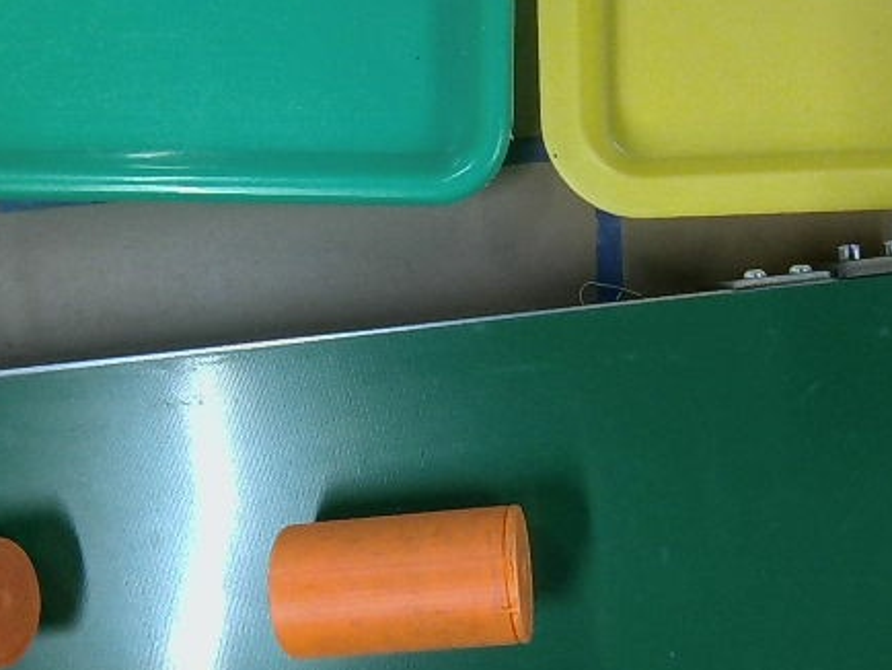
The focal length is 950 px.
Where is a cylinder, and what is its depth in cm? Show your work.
Position in the image: (424, 582)
Endpoints: (269, 593), (532, 573)
Span in the image = √((532 − 269)² + (593 − 573)²) = 264 px
Actual span ≈ 8.5 cm
Distance from the camera = focal length × actual span / span in the image = 950 × 8.5 / 264 = 30.6 cm
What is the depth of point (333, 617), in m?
0.306
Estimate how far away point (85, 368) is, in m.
0.332
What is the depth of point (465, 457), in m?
0.329
